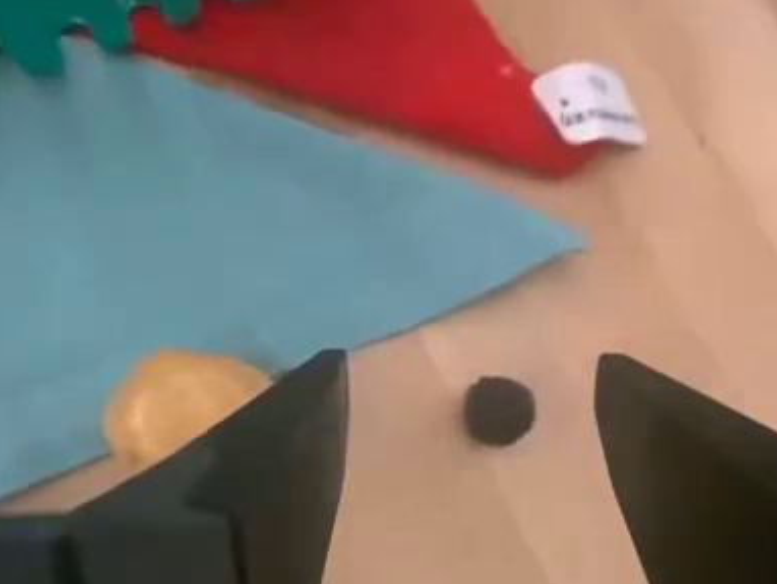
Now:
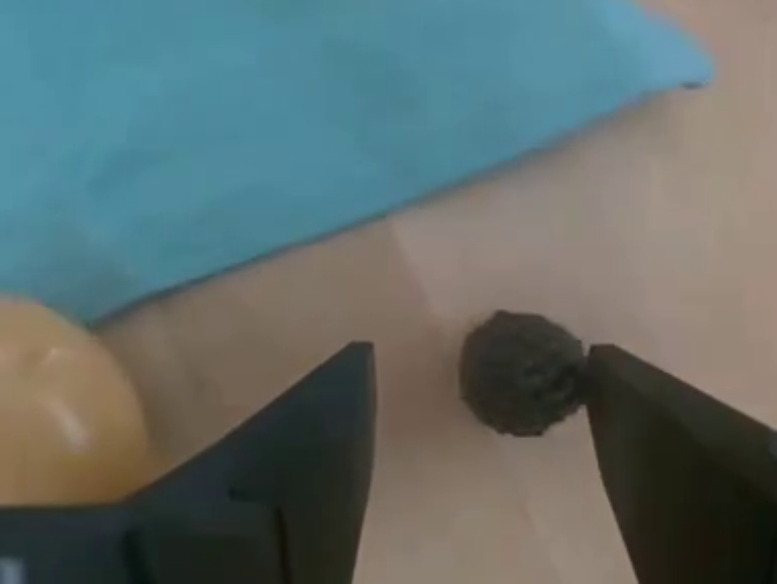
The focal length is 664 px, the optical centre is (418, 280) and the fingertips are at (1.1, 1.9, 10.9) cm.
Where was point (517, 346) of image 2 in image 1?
[495, 395]
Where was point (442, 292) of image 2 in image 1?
[449, 367]
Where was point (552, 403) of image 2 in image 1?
[517, 427]
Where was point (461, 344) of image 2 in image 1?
[461, 396]
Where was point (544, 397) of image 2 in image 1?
[512, 423]
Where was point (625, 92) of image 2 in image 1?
[543, 256]
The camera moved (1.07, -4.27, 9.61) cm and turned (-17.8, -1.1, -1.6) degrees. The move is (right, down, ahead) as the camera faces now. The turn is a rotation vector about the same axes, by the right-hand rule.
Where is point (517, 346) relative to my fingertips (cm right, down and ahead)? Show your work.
Match in image 1: (495, 395)
Lens distortion: small
Corrected for the turn = (495, 395) rotated by (17.8, 1.1, 1.6) degrees = (507, 189)
Parallax in y = 189 - 346 = -157 px
Pixels from centre = 189 - 280 = -91 px
Depth = (focal length × move down - pixels from centre × move ahead) / parallax = (664 × (-4.27) - (-91) × 9.61) / (-157) = (-2835.28 - (-874.51)) / (-157) = -1960.77 / (-157) = 12.5 cm
Right of the camera = (x - centre x) × depth / focal length = (517 - 418) × 12.5 / 664 = 1.9 cm
Down from the camera = (y - centre y) × depth / focal length = (346 - 280) × 12.5 / 664 = 1.2 cm
Offset = (right, down, depth) - fingertips = (1.9, 1.2, 12.5) - (1.1, 1.9, 10.9) = (0.8, -0.7, 1.6) cm
Would the fingertips close on that exact spot? no
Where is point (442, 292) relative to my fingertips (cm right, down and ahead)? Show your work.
Match in image 1: (449, 367)
Lens distortion: small
Corrected for the turn = (449, 367) rotated by (17.8, 1.1, 1.6) degrees = (463, 160)
Parallax in y = 160 - 292 = -132 px
Pixels from centre = 160 - 280 = -120 px
Depth = (focal length × move down - pixels from centre × move ahead) / parallax = (664 × (-4.27) - (-120) × 9.61) / (-132) = (-2835.28 - (-1153.2)) / (-132) = -1682.08 / (-132) = 12.7 cm
Right of the camera = (x - centre x) × depth / focal length = (442 - 418) × 12.7 / 664 = 0.5 cm
Down from the camera = (y - centre y) × depth / focal length = (292 - 280) × 12.7 / 664 = 0.2 cm
Offset = (right, down, depth) - fingertips = (0.5, 0.2, 12.7) - (1.1, 1.9, 10.9) = (-0.6, -1.7, 1.8) cm
Would the fingertips close on that exact spot? no
